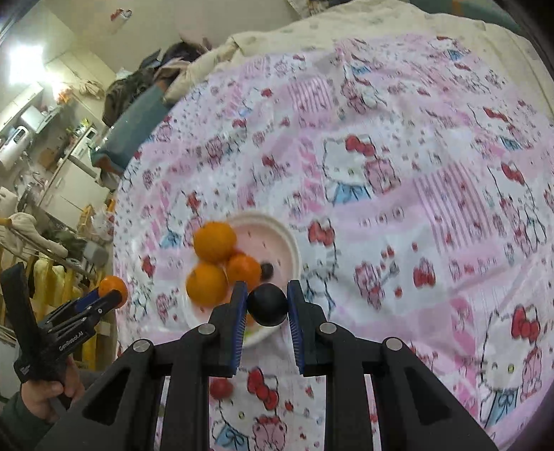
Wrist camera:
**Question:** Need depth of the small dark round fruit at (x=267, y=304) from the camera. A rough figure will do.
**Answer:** 11 cm

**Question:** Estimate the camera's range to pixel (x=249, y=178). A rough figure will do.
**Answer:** 36 cm

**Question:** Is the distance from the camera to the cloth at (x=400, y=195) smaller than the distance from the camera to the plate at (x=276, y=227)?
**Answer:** yes

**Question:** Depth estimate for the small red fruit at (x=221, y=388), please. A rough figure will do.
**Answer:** 21 cm

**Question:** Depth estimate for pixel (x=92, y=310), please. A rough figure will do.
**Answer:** 15 cm

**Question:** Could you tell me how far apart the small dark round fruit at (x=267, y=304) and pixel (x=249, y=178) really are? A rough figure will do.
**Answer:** 28 cm

